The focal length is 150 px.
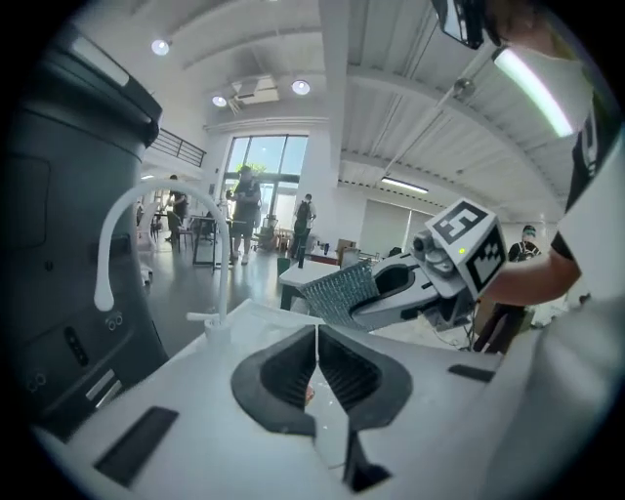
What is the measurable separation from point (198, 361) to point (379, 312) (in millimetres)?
381

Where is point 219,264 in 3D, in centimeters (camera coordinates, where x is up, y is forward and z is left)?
(-21.3, 210.5, 150.7)

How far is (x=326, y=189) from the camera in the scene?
13.994 feet

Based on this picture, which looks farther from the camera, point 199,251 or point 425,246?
point 199,251

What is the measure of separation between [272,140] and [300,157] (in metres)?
1.249

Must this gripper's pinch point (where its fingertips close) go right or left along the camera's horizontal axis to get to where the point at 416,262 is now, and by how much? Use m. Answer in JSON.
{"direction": "right", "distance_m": 0.125}

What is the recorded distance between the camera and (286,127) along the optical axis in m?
3.944

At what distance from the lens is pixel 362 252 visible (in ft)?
14.831

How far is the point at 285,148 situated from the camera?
4251mm

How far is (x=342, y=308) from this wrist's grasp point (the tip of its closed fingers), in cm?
6.3

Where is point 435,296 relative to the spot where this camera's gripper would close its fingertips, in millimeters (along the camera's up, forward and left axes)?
(9, 5, -109)

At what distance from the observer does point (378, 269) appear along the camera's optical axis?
0.205m

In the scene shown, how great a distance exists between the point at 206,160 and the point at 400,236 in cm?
753.9

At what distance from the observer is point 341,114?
4.800ft

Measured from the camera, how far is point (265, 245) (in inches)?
161.43

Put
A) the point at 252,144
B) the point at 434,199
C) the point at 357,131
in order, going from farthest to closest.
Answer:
the point at 252,144, the point at 434,199, the point at 357,131

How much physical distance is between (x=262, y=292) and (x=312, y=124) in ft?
16.164

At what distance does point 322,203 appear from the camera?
14.237ft

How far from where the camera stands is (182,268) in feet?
5.705

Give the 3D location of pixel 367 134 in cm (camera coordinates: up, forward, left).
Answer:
(197.1, 201.9, -90.6)

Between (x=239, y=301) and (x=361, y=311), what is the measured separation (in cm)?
168.7

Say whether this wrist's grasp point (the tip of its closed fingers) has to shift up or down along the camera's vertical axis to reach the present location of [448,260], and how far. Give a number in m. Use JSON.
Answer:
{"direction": "up", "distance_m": 0.043}

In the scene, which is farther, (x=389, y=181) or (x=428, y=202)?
(x=428, y=202)

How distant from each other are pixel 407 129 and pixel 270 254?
147.14 inches

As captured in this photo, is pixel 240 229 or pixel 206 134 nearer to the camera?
pixel 240 229

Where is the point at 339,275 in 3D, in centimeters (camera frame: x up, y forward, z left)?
(-2.7, 15.5, -2.7)

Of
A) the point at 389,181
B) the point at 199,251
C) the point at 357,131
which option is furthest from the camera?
the point at 389,181
